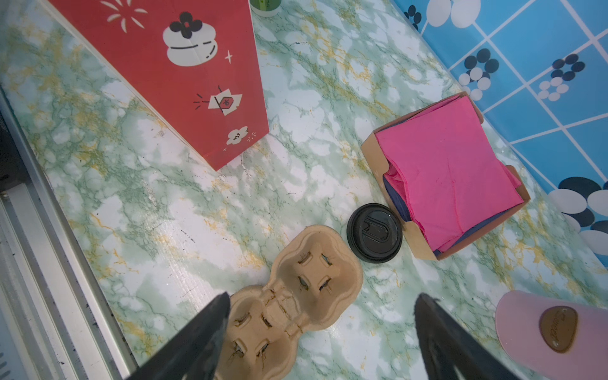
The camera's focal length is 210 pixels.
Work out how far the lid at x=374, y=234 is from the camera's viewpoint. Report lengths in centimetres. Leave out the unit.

33.8

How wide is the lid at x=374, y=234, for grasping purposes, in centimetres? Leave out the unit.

8.9

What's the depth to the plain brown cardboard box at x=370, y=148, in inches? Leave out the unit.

14.3

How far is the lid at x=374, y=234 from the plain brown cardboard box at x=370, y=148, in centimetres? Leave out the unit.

13.4

